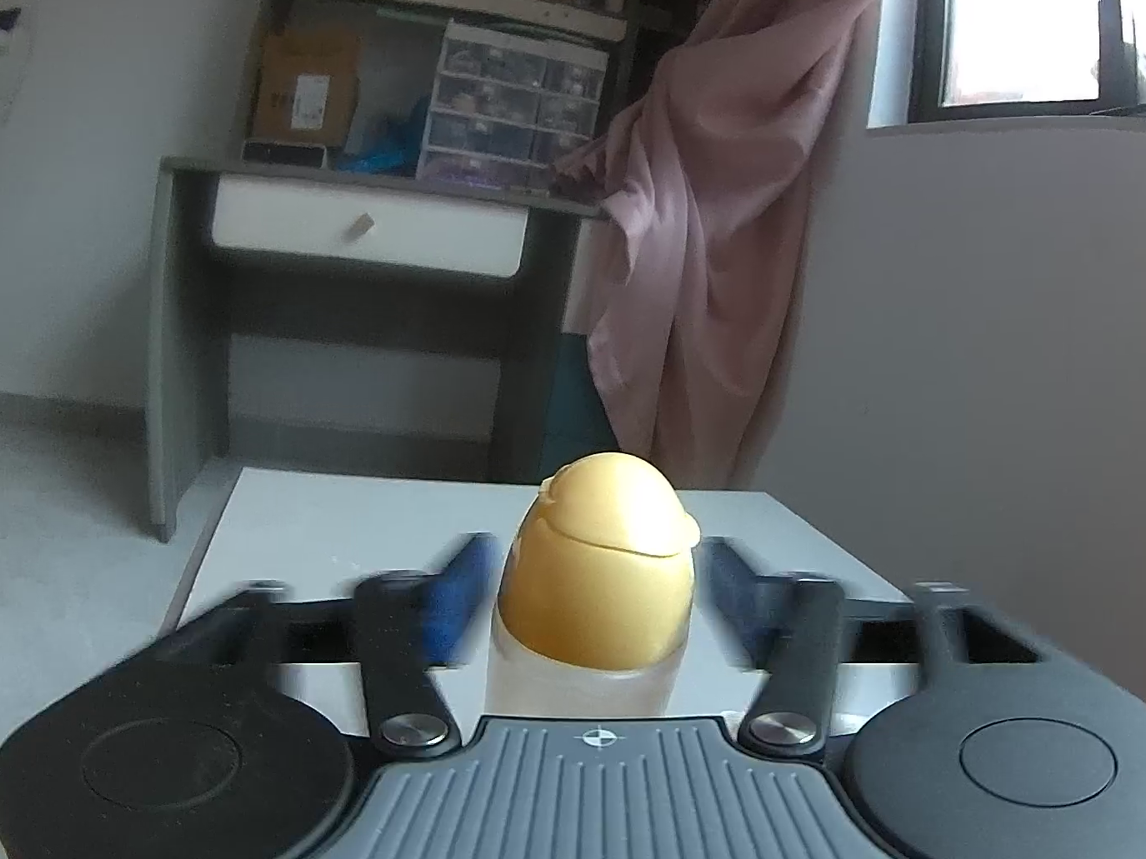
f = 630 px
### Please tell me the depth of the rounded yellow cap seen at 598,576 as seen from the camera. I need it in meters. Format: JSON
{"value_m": 0.099}

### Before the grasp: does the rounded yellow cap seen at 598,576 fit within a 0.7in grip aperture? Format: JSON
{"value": false}

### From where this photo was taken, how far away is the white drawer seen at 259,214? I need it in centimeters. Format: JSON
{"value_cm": 91.6}

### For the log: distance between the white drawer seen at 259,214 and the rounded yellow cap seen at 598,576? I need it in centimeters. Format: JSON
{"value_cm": 106.4}

